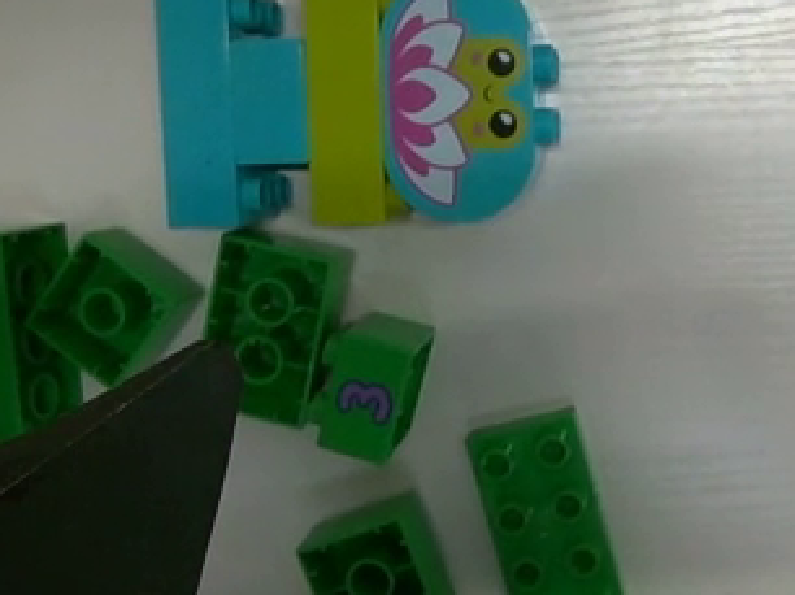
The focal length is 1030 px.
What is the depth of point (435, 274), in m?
0.29
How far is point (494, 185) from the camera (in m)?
0.25
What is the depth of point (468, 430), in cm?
29.1
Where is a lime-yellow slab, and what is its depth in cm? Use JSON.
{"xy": [346, 94], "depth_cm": 25.4}
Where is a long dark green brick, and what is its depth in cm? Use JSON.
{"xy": [549, 526], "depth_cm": 28.2}
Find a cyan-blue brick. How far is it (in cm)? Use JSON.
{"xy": [219, 102], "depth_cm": 25.7}
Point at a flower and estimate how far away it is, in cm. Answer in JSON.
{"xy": [455, 92], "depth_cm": 25.2}
